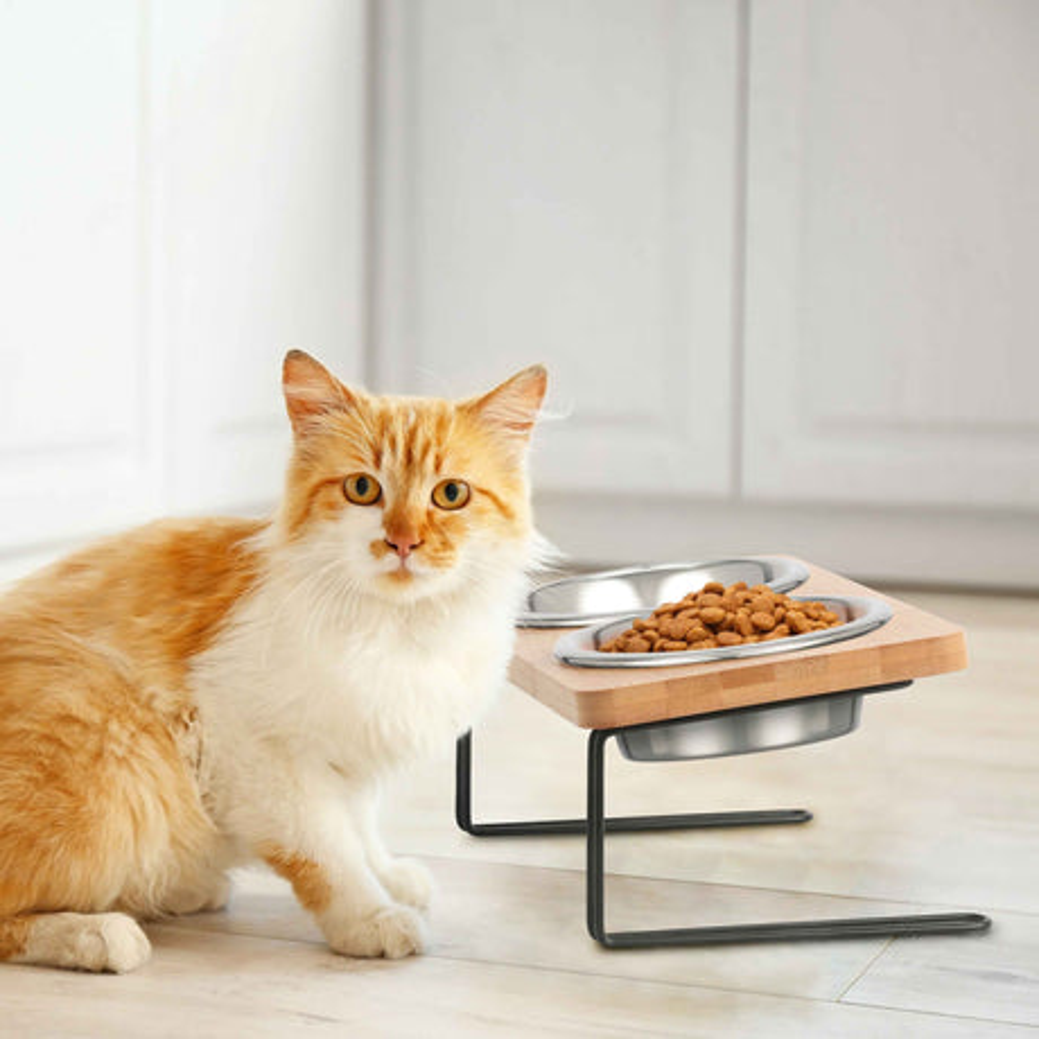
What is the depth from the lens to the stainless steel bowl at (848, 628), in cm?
110.6
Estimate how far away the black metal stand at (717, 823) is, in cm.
108.4
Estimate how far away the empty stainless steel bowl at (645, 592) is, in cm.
128.6
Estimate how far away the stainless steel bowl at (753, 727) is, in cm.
111.9
